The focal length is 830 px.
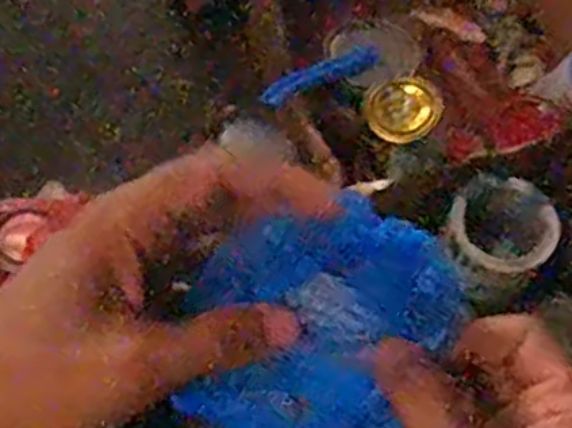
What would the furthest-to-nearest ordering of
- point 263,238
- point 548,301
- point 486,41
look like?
point 486,41, point 548,301, point 263,238

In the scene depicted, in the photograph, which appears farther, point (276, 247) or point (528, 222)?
point (528, 222)

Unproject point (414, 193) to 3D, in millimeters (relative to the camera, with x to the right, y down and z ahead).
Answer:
(122, -19, 789)

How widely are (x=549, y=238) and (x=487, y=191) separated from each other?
0.233ft

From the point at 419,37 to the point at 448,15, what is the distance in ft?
0.13

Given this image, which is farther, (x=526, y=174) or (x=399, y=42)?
(x=399, y=42)

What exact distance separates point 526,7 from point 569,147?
0.685 feet

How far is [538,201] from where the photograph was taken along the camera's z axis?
767mm

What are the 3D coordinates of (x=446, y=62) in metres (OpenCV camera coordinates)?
(0.180, -0.169, 0.933)

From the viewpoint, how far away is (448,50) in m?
0.95

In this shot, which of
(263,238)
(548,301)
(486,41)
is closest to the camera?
(263,238)

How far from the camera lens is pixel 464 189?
784 millimetres

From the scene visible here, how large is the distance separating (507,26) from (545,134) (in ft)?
0.63

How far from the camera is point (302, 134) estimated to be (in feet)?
2.52

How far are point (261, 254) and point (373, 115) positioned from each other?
44.5 centimetres

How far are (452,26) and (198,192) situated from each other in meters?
0.72

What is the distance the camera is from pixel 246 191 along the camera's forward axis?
31.3 cm

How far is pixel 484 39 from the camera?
0.94 m

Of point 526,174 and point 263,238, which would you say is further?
point 526,174

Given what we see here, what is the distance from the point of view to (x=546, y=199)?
0.77 m

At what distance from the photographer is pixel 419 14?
3.192 feet

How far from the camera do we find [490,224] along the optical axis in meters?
0.77

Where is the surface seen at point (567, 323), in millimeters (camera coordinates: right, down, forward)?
(252, 98, 745)
